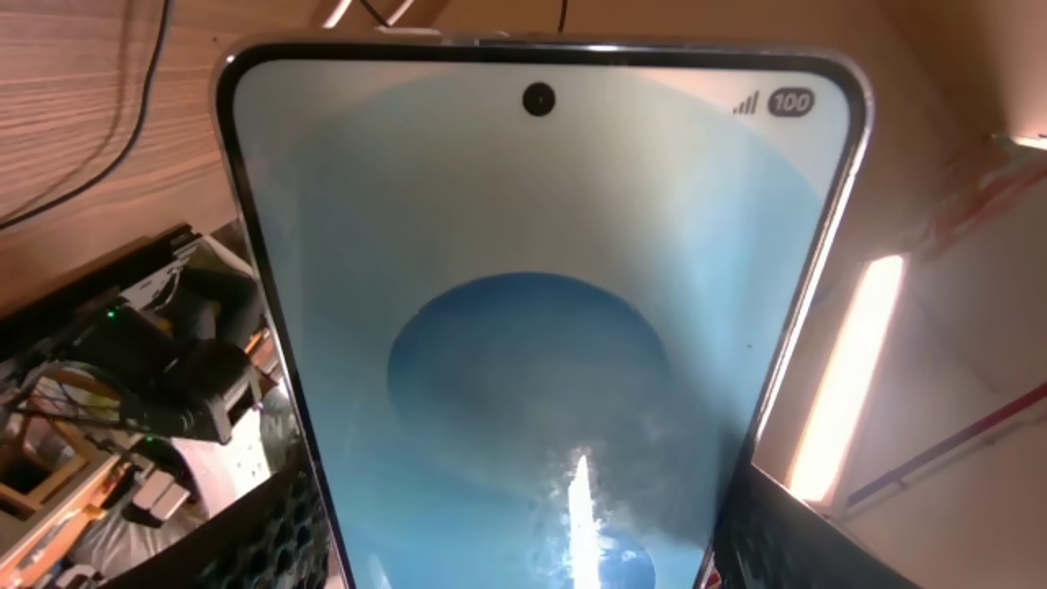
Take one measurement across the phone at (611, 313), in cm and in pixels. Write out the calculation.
True span: about 7.4 cm
Edge pixels: (270, 313), (804, 313)
Span in pixels = 804 - 270 = 534 px
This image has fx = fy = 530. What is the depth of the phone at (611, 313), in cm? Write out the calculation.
Depth = focal length * true span / span in pixels = 530 * 7.4 / 534 = 7.3 cm
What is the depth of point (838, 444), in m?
1.679
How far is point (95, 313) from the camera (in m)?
0.438
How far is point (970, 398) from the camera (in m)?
1.900
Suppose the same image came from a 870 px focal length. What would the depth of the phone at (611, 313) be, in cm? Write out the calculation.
Depth = focal length * true span / span in pixels = 870 * 7.4 / 534 = 12.1 cm
